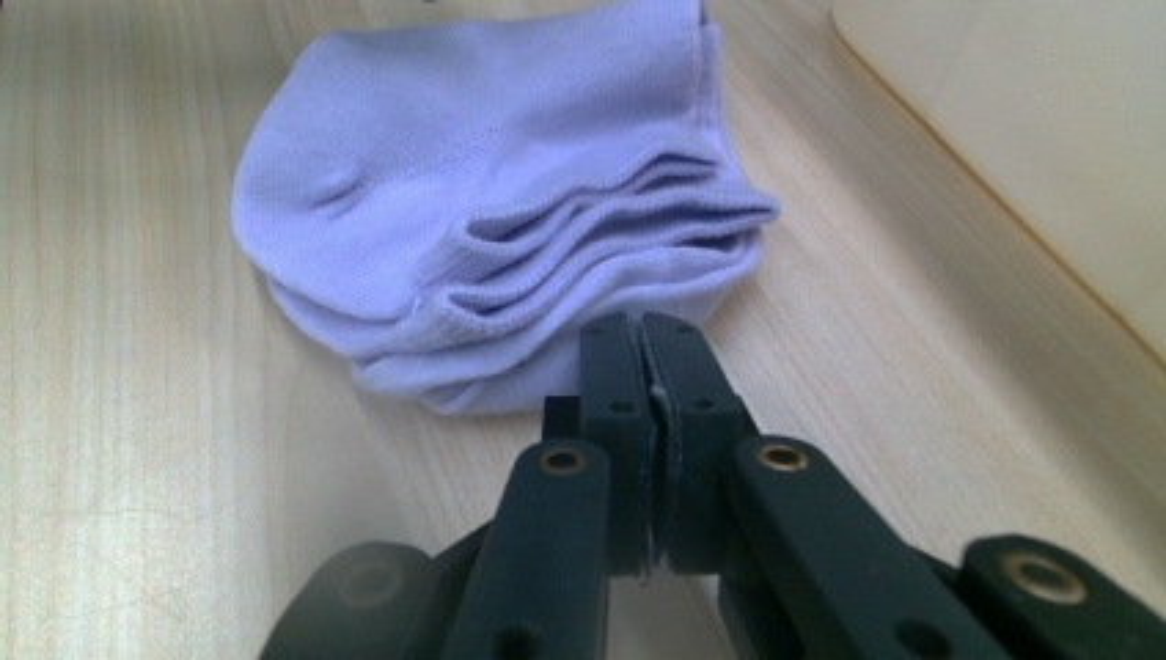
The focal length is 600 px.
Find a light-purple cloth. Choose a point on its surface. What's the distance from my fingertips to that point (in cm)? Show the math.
Where the fingertips would meet: pixel (629, 364), depth ≈ 11.2 cm
Light-purple cloth: pixel (598, 221), depth ≈ 10.1 cm
Forward = object depth - fingertip depth = 10.1 - 11.2 = -1.1 cm
Right of the fingertips ≈ -0.6 cm
Down from the fingertips ≈ -2.5 cm
Distance = √(forward² + right² + down²) = √((-1.1)² + (-0.6)² + (-2.5)²) = 2.8 cm
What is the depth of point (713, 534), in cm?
7.0
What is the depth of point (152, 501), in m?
0.110
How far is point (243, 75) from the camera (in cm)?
16.9
